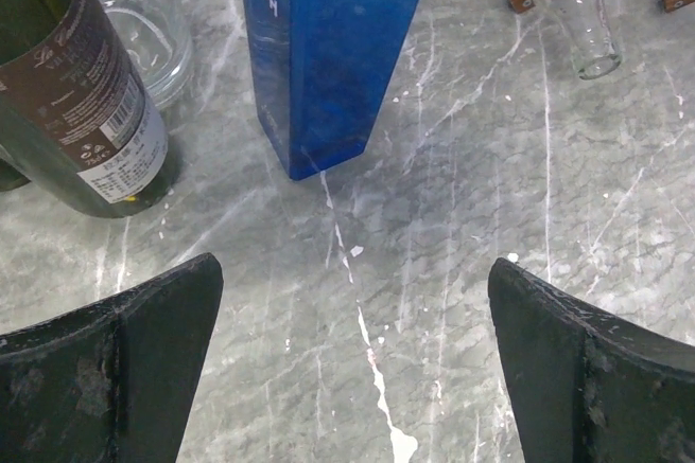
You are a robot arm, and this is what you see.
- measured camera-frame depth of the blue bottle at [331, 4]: 6.7 in
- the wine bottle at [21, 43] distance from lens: 5.7 in
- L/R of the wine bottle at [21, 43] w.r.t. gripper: left
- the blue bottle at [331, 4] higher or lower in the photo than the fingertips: higher
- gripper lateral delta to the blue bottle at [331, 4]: left 0.4 in
